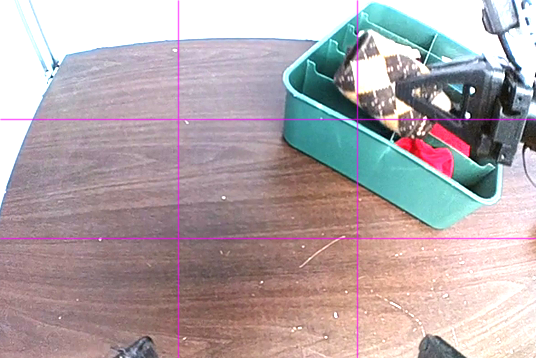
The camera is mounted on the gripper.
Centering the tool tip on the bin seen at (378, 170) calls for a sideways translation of 0.086 m to the right.
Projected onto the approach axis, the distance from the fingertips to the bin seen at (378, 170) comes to 0.211 m.
